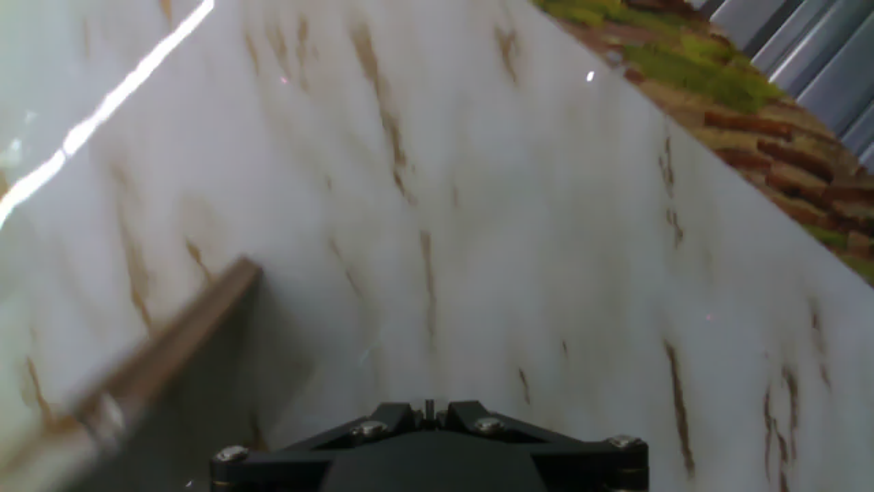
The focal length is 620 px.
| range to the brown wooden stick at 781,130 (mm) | 412 |
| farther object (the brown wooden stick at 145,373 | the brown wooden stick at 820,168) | brown wooden stick at 820,168 |
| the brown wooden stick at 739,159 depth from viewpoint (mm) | 412 |
